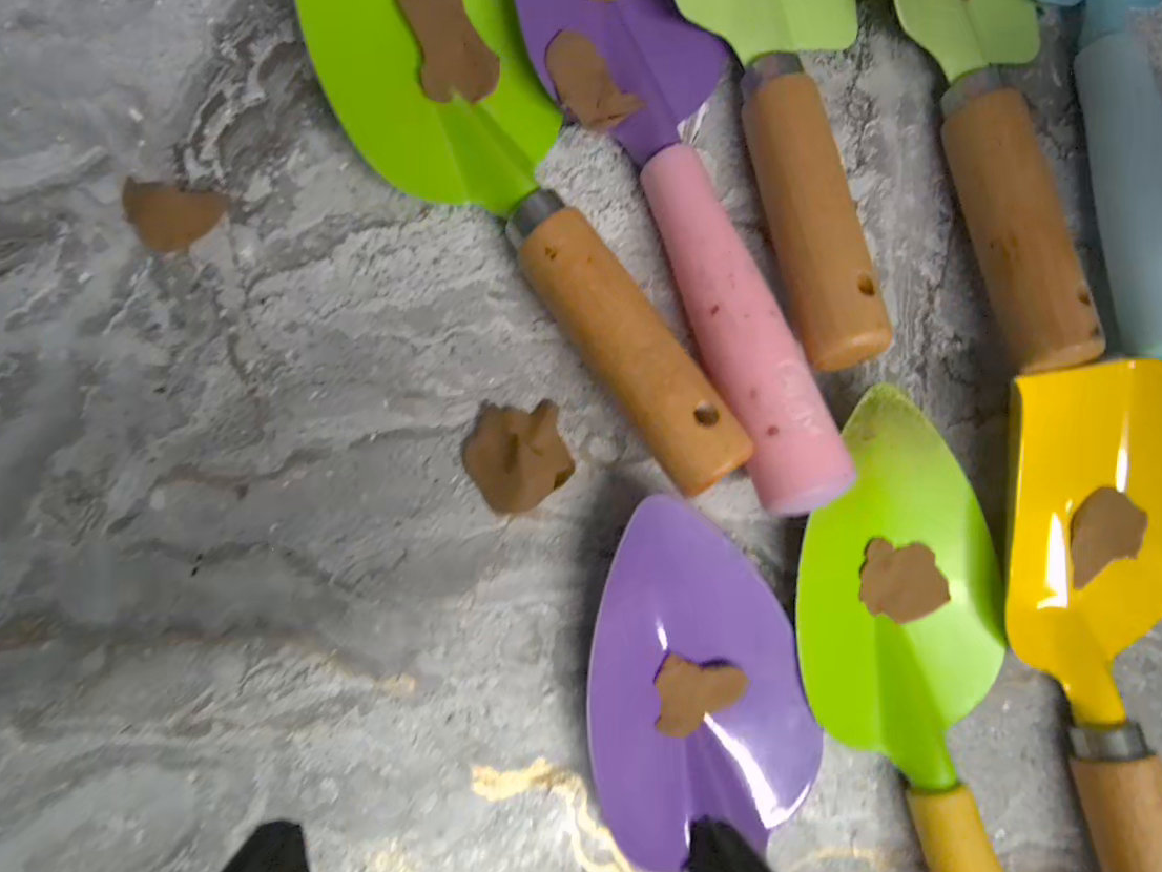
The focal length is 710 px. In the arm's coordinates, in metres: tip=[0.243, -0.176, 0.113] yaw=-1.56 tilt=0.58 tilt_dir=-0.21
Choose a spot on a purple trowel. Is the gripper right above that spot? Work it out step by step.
Purple trowel: at (701, 682)
Spot straight below the gripper: (452, 702)
Offset right in the picture ≈ 0.071 m
Offset up in the picture ≈ 0.003 m
Picture right, in the arm's axes = (cos(yaw), sin(yaw)) = (cos(-1.56), sin(-1.56)) = (0.011, -1.000)
Picture up, in the arm's axes = (-sin(yaw), cos(yaw)) = (1.000, 0.011)
Move = offset right · picture right + offset up · picture up = 0.071 · (0.011, -1.000) + 0.003 · (1.000, 0.011) = (0.004, -0.071) m
New position = tip + move = (0.243, -0.176) + (0.004, -0.071) = (0.247, -0.247) m
Distance to move = √(0.004² + (-0.071)²) = 0.071 m
Lined up (within 0.02 m)? 0.071 ≥ 0.02, so no
